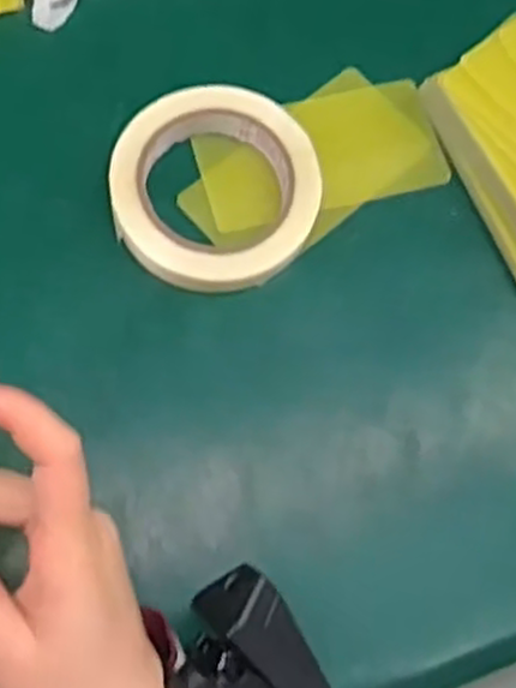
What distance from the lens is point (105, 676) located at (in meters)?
0.301

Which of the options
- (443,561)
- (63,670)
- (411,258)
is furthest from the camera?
(411,258)

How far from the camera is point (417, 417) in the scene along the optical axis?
457mm

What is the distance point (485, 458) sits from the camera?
0.456 metres

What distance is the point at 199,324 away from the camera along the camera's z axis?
1.522ft

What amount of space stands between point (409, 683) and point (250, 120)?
294mm

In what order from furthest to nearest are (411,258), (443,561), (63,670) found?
(411,258) > (443,561) > (63,670)

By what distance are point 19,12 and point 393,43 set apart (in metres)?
0.223

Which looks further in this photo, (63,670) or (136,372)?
(136,372)

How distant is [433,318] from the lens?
476mm

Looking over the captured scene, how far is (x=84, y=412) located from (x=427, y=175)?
0.761 feet

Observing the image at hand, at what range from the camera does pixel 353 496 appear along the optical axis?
44.7 cm

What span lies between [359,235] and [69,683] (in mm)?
283

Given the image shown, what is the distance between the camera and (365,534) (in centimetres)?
44.3

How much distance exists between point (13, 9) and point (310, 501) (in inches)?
12.87

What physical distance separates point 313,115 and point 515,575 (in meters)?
0.264

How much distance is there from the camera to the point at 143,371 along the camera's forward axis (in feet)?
1.497

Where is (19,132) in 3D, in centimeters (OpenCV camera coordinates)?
(-13.4, -11.9, 47.6)

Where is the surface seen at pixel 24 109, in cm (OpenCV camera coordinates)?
(-13.3, -13.3, 48.0)

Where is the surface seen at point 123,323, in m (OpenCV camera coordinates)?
(-0.073, -0.011, 0.462)

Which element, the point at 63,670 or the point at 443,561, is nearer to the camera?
the point at 63,670

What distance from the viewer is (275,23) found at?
1.723 ft
